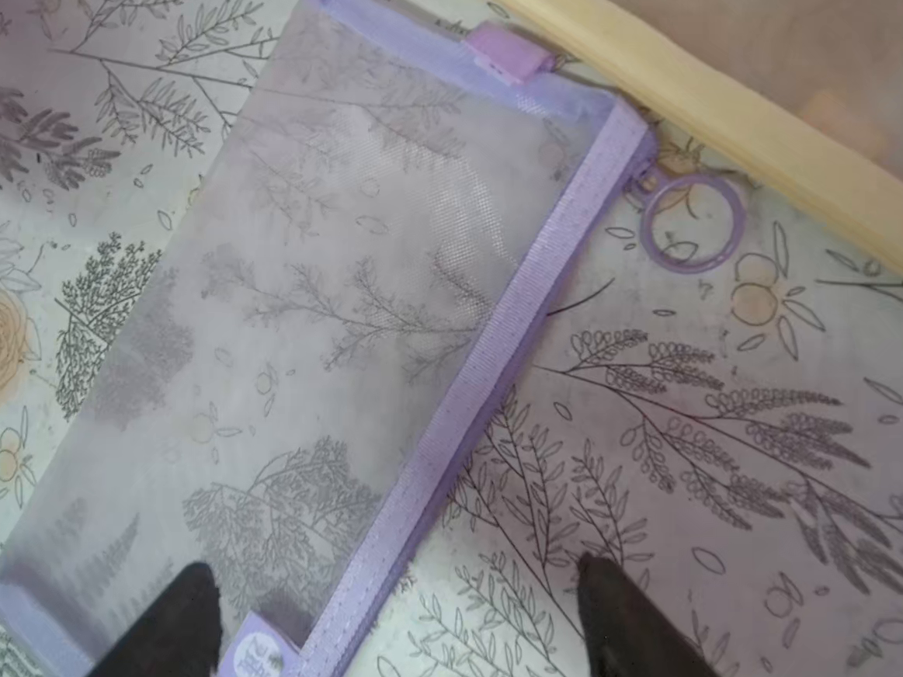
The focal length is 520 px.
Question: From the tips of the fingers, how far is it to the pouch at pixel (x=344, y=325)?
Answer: 8.4 cm.

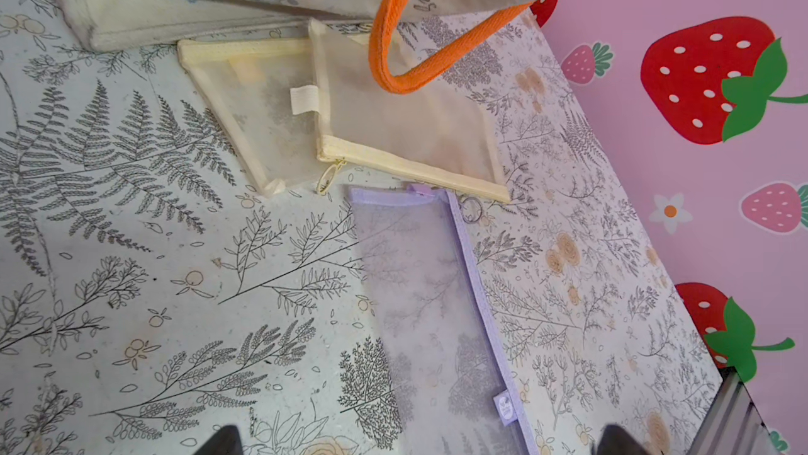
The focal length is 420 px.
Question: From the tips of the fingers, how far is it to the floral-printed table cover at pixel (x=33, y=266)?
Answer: 21.2 cm.

